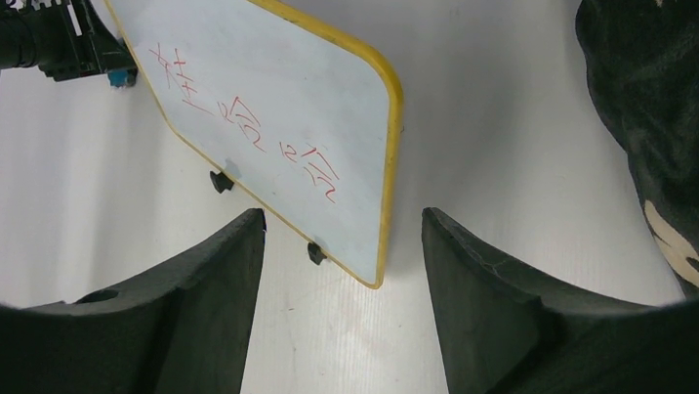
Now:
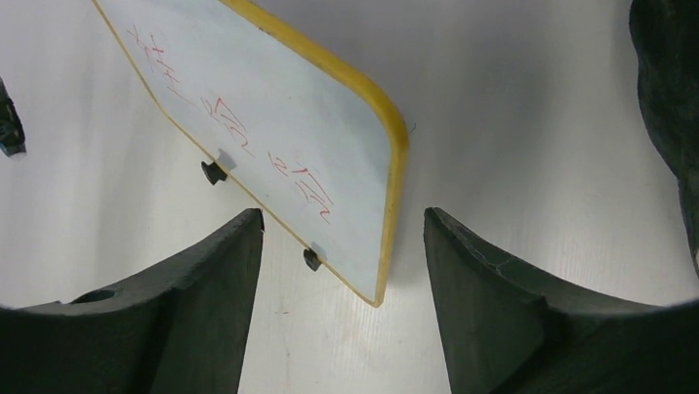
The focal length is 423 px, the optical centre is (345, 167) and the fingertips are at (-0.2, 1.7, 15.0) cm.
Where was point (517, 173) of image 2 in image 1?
[495, 170]
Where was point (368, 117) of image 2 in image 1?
[371, 77]
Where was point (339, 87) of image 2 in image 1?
[348, 56]
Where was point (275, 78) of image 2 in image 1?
[293, 64]
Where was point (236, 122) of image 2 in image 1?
[251, 118]
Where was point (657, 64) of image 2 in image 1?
[594, 51]
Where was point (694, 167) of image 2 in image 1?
[630, 128]
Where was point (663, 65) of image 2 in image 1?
[598, 51]
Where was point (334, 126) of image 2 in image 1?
[344, 96]
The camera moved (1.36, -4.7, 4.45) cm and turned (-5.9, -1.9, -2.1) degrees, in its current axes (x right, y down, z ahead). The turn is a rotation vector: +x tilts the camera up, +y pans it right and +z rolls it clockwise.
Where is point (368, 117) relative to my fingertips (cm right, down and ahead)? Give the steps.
Same point in image 1: (371, 77)
Lens distortion: small
Corrected for the turn = (371, 77) rotated by (5.9, 1.9, 2.1) degrees = (390, 31)
Disparity in y = 31 - 117 = -86 px
Pixels from centre = 31 - 167 = -136 px
Depth = (focal length * move down - pixels from centre * move ahead) / disparity = (423 * (-4.7) - (-136) * 4.45) / (-86) = (-1988.1 - (-605.2)) / (-86) = -1382.9 / (-86) = 16.1 cm
Right of the camera = (x - centre x) * depth / focal length = (368 - 345) * 16.1 / 423 = 0.9 cm
Down from the camera = (y - centre y) * depth / focal length = (117 - 167) * 16.1 / 423 = -1.9 cm
Offset = (right, down, depth) - fingertips = (0.9, -1.9, 16.1) - (-0.2, 1.7, 15.0) = (1.1, -3.6, 1.1) cm
Would closing now pinch that exact spot? no
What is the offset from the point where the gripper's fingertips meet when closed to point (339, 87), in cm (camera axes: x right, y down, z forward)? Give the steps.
Same point in image 1: (348, 56)
Lens distortion: small
Corrected for the turn = (348, 56) rotated by (5.9, 1.9, 2.1) degrees = (367, 8)
Disparity in y = 8 - 87 = -79 px
Pixels from centre = 8 - 167 = -159 px
Depth = (focal length * move down - pixels from centre * move ahead) / disparity = (423 * (-4.7) - (-159) * 4.45) / (-79) = (-1988.1 - (-707.55)) / (-79) = -1280.55 / (-79) = 16.2 cm
Right of the camera = (x - centre x) * depth / focal length = (339 - 345) * 16.2 / 423 = -0.2 cm
Down from the camera = (y - centre y) * depth / focal length = (87 - 167) * 16.2 / 423 = -3.1 cm
Offset = (right, down, depth) - fingertips = (-0.2, -3.1, 16.2) - (-0.2, 1.7, 15.0) = (0.0, -4.8, 1.2) cm
Would closing now pinch that exact spot? no
